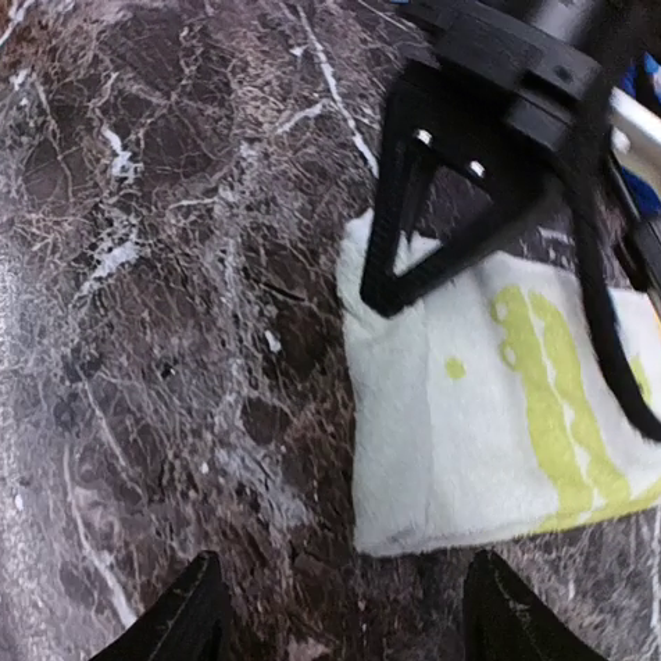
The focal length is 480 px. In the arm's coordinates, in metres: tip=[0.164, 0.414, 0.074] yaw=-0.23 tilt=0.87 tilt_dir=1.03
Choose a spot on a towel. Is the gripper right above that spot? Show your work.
Towel: at (495, 436)
Where the gripper would land: (283, 551)
Offset right in the image ≈ 0.080 m
Offset up in the image ≈ 0.041 m
Image right, in the arm's axes = (cos(yaw), sin(yaw)) = (cos(-0.23), sin(-0.23)) = (0.974, -0.228)
Image up, in the arm's axes = (-sin(yaw), cos(yaw)) = (0.228, 0.974)
Move = offset right * image right + offset up * image up = 0.080 * (0.974, -0.228) + 0.041 * (0.228, 0.974) = (0.087, 0.022) m
Goal = tip + move = (0.164, 0.414) + (0.087, 0.022) = (0.251, 0.436) m
Distance to move = sqrt(0.087^2 + 0.022^2) = 0.090 m
Lined up (within 0.02 m)? 0.090 >= 0.02, so no
